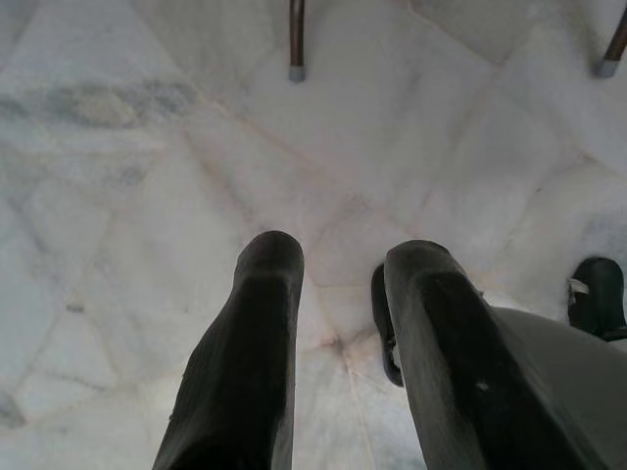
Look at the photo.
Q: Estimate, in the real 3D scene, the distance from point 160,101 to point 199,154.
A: 10.9 centimeters
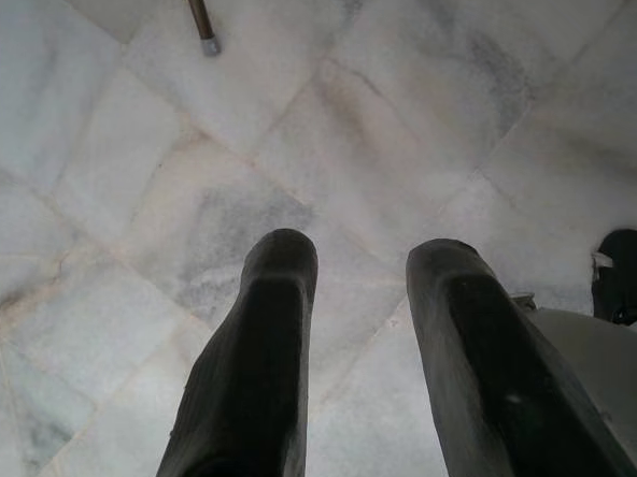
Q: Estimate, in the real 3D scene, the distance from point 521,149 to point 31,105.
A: 75.2 centimeters
